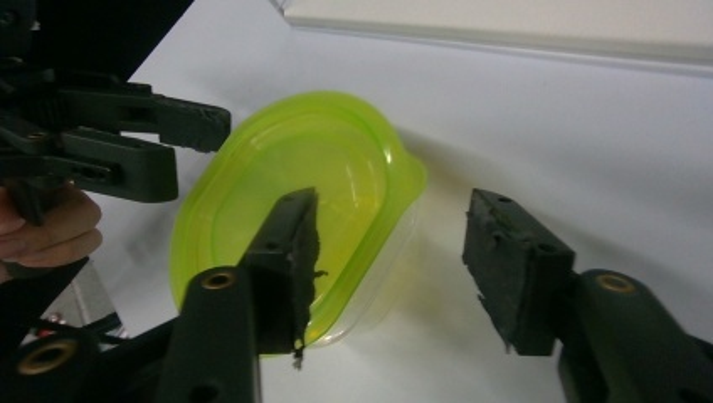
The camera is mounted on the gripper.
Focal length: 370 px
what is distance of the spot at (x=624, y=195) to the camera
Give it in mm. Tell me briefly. In camera coordinates, the spot at (x=624, y=195) has a depth of 138 mm.
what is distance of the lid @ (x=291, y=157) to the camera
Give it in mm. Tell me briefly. In camera coordinates, the lid @ (x=291, y=157) has a depth of 155 mm.
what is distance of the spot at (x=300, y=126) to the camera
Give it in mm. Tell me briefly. In camera coordinates, the spot at (x=300, y=126) has a depth of 155 mm.
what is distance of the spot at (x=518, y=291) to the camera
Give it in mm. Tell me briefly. In camera coordinates, the spot at (x=518, y=291) has a depth of 76 mm.
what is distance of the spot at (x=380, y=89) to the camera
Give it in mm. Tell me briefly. In camera coordinates, the spot at (x=380, y=89) has a depth of 226 mm.
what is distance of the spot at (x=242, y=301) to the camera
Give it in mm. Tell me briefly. In camera coordinates, the spot at (x=242, y=301) has a depth of 62 mm.
